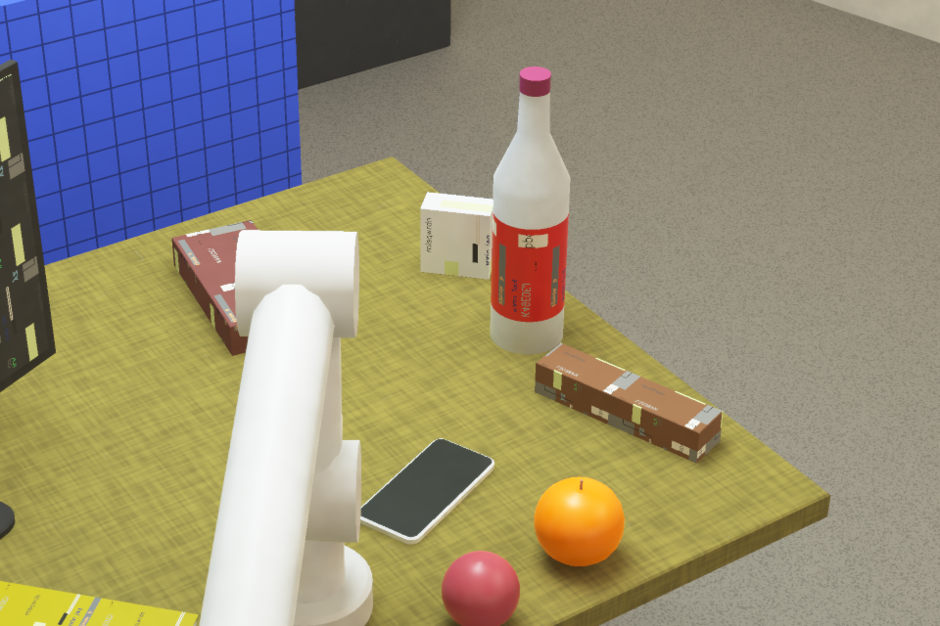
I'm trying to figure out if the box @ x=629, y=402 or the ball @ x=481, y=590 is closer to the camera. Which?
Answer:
ball
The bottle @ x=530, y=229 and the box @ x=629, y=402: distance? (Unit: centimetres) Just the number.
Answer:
20
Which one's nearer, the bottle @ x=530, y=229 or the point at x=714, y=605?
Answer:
bottle @ x=530, y=229
